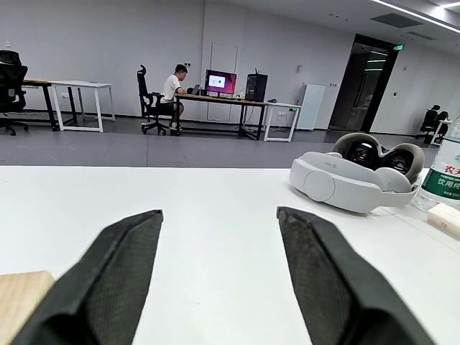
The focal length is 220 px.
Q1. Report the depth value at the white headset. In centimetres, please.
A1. 33.5

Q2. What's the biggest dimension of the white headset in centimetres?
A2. 19.6

